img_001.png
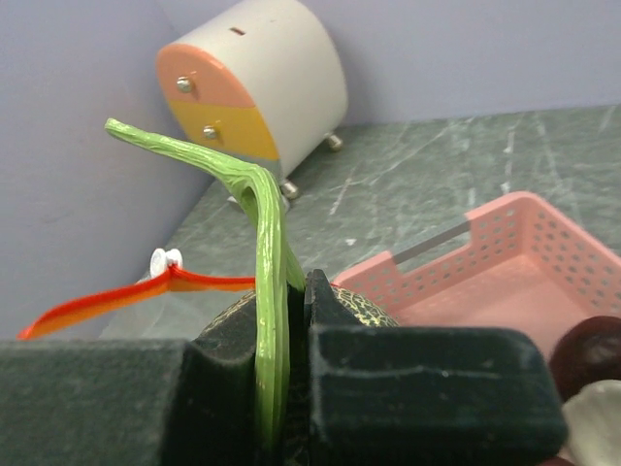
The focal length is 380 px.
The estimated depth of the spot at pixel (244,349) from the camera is 0.073 meters.
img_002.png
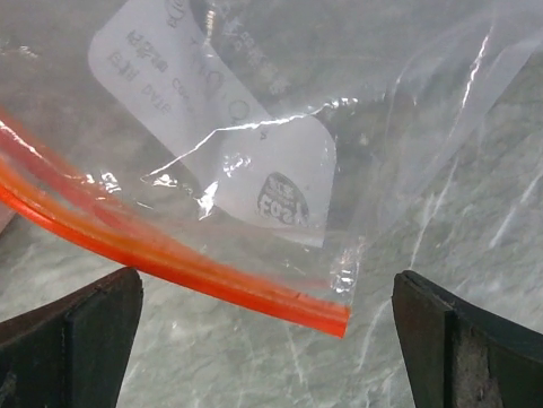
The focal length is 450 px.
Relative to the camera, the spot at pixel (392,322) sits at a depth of 0.249 meters.
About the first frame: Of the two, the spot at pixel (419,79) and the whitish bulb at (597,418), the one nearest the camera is the whitish bulb at (597,418).
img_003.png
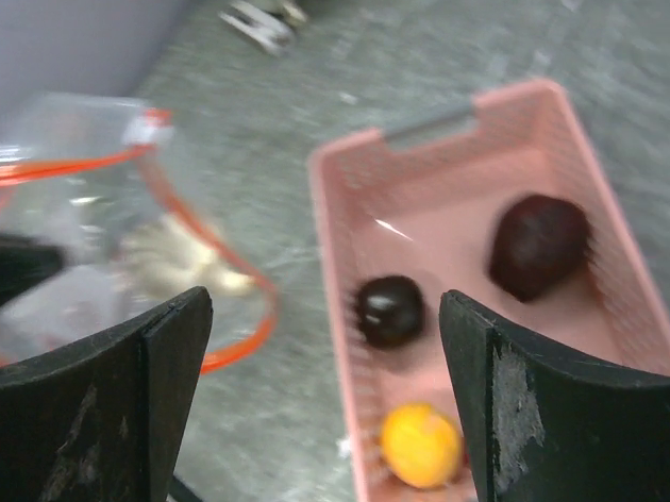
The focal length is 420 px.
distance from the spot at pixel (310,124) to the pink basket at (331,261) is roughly 0.219 meters
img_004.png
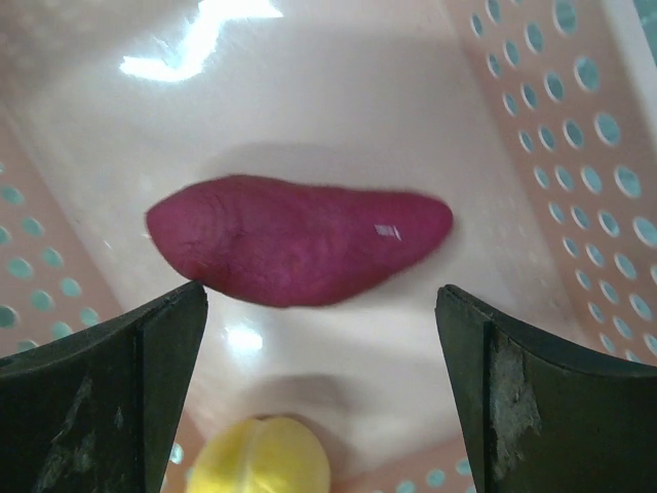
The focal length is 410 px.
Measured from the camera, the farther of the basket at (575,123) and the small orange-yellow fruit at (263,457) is the small orange-yellow fruit.
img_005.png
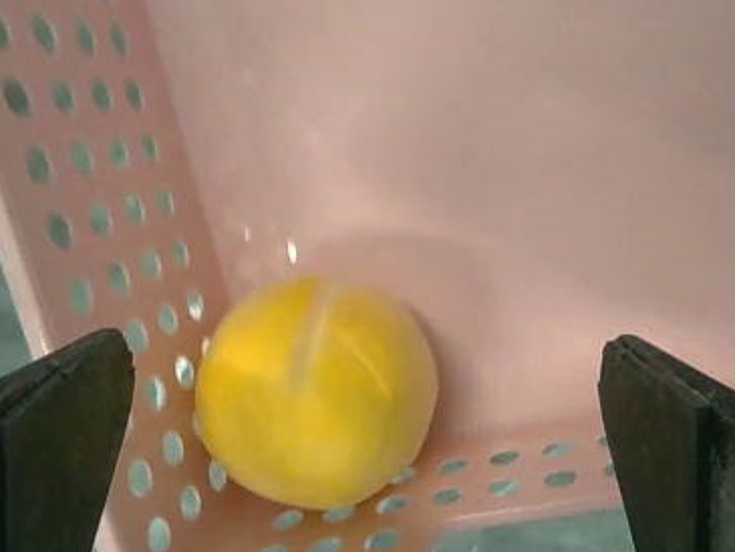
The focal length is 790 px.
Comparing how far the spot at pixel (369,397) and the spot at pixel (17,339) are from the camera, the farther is the spot at pixel (17,339).
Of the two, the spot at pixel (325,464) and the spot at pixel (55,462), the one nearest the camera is the spot at pixel (55,462).
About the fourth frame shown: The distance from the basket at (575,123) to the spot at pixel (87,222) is 0.200 meters.
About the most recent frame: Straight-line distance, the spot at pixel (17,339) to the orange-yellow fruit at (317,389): 0.136 meters.
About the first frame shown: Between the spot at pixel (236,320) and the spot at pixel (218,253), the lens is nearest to the spot at pixel (236,320).
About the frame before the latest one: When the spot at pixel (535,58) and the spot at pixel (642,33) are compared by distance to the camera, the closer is the spot at pixel (642,33).
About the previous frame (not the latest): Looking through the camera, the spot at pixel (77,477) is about 0.077 meters away.
